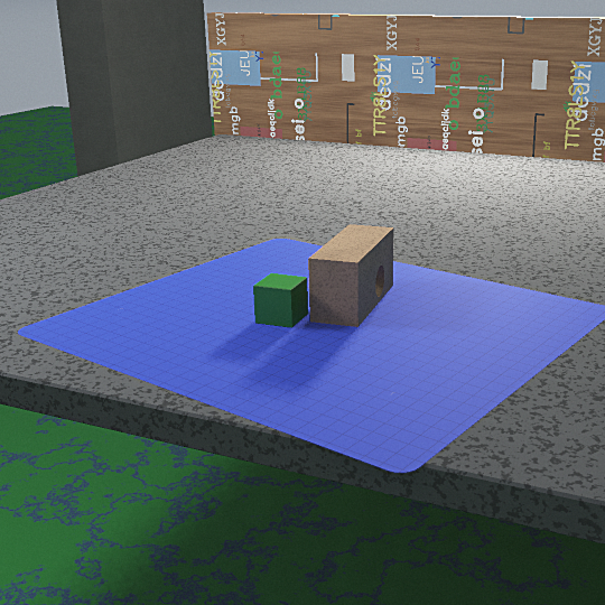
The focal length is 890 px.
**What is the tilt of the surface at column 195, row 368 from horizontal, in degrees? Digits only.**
0

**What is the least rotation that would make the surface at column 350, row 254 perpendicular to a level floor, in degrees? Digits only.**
90

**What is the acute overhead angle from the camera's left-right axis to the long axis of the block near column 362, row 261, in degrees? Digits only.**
69

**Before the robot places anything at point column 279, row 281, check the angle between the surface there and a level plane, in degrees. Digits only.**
0

